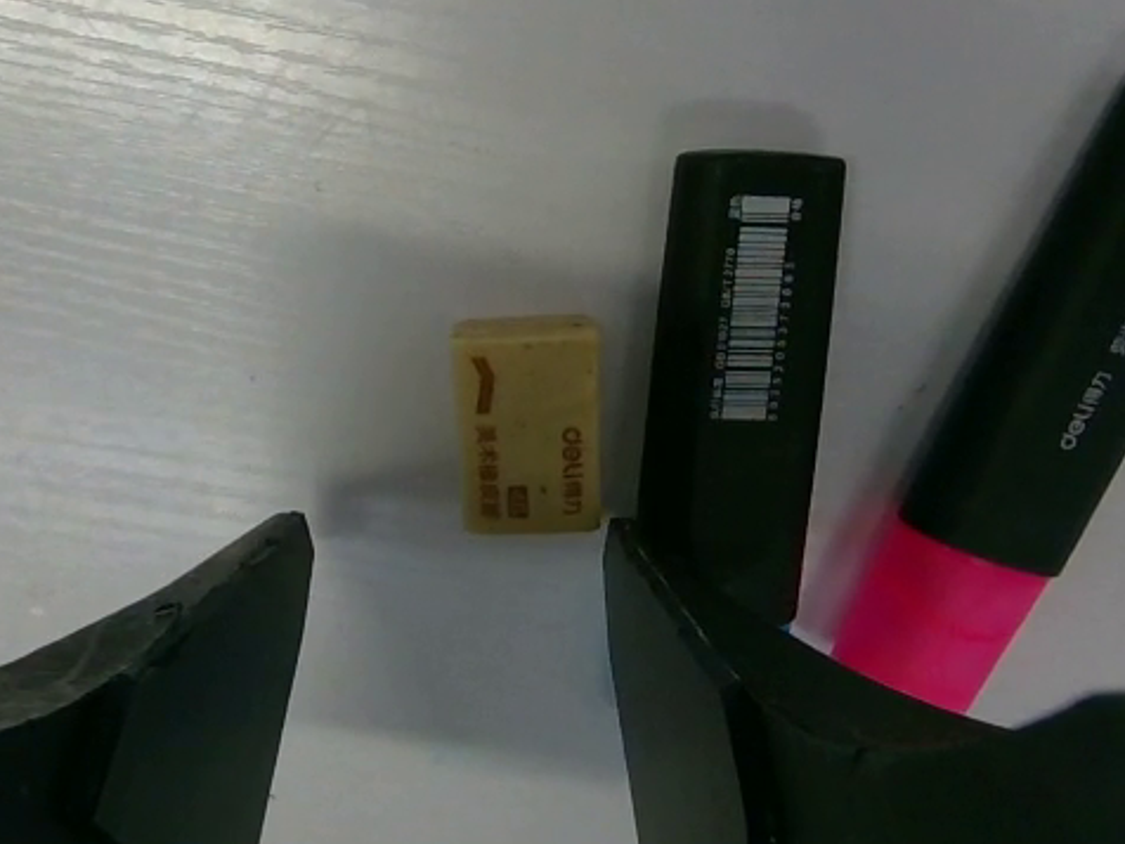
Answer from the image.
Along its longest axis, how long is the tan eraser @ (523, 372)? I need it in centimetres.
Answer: Probably 3.3 cm.
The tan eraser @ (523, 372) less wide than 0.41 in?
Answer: No.
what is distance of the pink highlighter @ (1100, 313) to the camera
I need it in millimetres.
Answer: I'd estimate 132 mm.
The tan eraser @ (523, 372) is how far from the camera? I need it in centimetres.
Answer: Somewhere near 13.6 cm.
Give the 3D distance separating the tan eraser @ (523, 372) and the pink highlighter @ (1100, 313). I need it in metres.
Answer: ~0.083 m
